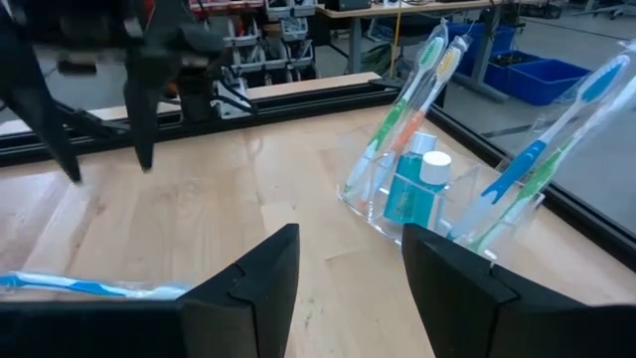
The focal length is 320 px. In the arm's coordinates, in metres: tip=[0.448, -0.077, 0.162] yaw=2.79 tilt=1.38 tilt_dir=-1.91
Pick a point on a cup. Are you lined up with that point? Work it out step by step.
Cup: at (443, 199)
Where the gripper would land, going straight down: below the image
Error right in the image ≈ 0.091 m
Error up in the image ≈ 0.142 m
Image right, in the arm's axes = (cos(yaw), sin(yaw)) = (cos(2.79), sin(2.79)) = (-0.939, 0.344)
Image up, in the arm's axes = (-sin(yaw), cos(yaw)) = (-0.344, -0.939)
Move = error right × image right + error up × image up = 0.091 × (-0.939, 0.344) + 0.142 × (-0.344, -0.939) = (-0.134, -0.102) m
New position = tip + move = (0.448, -0.077) + (-0.134, -0.102) = (0.314, -0.179) m
Distance to move = √((-0.134)² + (-0.102)²) = 0.168 m
Lined up (within 0.02 m)? 0.168 ≥ 0.02, so no
